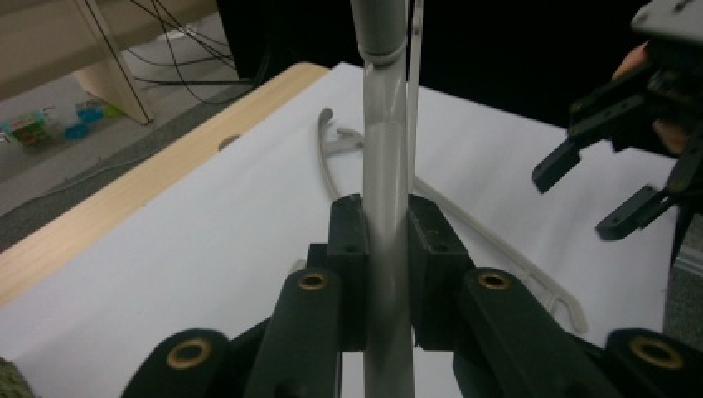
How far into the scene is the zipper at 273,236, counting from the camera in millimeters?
I'd need a view that shows the zipper, and this one doesn't.
